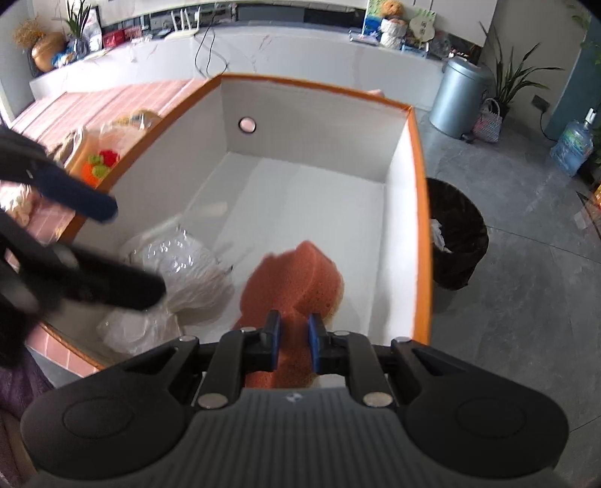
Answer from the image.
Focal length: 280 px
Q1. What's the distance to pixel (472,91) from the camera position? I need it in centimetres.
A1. Its depth is about 96.4 centimetres.

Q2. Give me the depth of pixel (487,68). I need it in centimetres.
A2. That's 113.4 centimetres.

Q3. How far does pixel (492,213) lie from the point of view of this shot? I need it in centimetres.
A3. 93.3 centimetres, roughly.

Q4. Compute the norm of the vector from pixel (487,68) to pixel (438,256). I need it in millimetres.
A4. roughly 1565 millimetres

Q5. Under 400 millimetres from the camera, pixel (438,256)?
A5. no

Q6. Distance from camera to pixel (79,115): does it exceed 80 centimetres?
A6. no

